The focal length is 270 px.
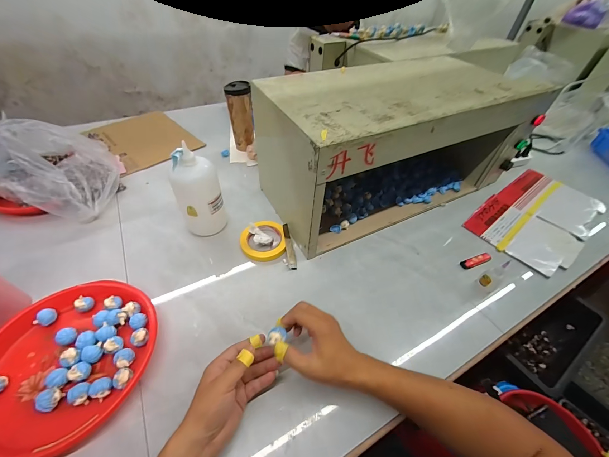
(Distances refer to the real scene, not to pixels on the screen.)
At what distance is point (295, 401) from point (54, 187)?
69.0 centimetres

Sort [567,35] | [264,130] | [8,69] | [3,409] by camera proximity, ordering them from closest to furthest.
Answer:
[3,409]
[264,130]
[567,35]
[8,69]

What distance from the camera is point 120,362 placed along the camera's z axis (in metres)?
0.410

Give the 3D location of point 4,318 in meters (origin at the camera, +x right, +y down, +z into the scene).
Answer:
(-0.502, 0.150, 0.444)

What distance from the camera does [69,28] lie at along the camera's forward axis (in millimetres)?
1391

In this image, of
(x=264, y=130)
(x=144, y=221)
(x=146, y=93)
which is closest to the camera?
(x=264, y=130)

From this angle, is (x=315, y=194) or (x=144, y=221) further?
(x=144, y=221)

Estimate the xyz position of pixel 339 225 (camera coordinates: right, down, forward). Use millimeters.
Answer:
(83, -7, 629)

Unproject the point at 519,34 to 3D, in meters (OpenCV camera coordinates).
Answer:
(0.917, -0.827, 1.130)

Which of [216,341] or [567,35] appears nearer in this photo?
[216,341]

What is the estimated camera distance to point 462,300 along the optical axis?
21.88 inches

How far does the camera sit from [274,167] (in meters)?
0.602

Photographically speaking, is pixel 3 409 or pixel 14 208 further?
pixel 14 208

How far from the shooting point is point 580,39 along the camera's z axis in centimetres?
108.2

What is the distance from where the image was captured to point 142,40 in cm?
160.6

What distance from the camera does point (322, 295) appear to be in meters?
0.538

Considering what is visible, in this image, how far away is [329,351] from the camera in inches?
14.26

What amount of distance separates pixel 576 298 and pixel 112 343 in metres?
1.304

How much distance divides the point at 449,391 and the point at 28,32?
218.4cm

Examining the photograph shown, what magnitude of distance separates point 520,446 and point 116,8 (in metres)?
2.238

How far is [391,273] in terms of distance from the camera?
1.892 feet

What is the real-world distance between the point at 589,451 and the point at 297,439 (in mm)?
684

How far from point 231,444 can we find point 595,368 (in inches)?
59.89
